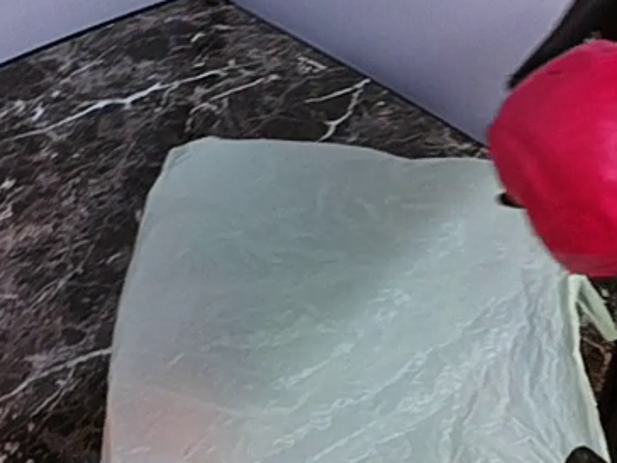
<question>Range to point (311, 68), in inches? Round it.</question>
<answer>That's 29 in.</answer>
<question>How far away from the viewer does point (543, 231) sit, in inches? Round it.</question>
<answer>Point (543, 231) sits about 6 in away.</answer>
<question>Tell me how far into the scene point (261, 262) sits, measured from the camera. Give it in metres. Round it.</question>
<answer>That's 0.47 m.</answer>
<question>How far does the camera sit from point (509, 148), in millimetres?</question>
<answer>About 164 mm.</answer>
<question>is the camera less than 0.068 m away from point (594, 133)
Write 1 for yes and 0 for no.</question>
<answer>0</answer>
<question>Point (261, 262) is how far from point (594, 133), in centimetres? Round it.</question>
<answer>Around 35 cm, point to point.</answer>
